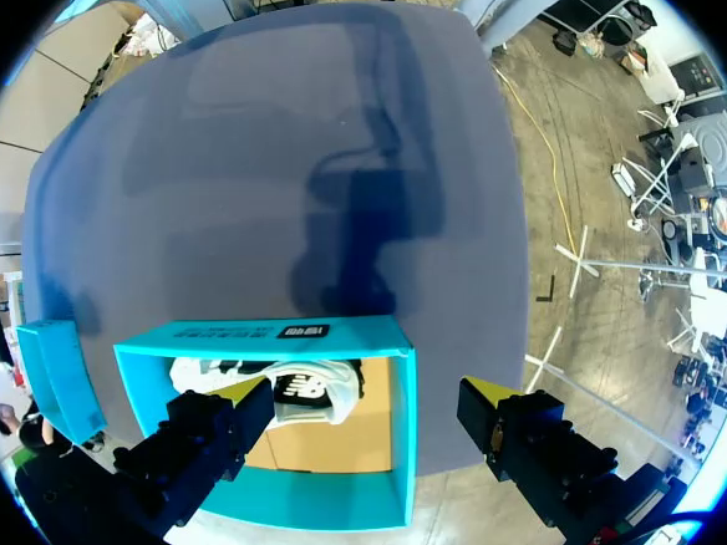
- distance from the surface at 440,344 to the surface at 324,500: 32 cm
- distance camera to the surface at 276,121: 34 cm
- the surface at 265,215 distance from viewpoint: 35 cm
- the surface at 569,331 distance from lens: 120 cm
- estimated 3D distance, the surface at 569,331 to the surface at 512,280: 135 cm
- the surface at 440,344 camera depth: 37 cm
- the surface at 387,246 camera distance: 36 cm
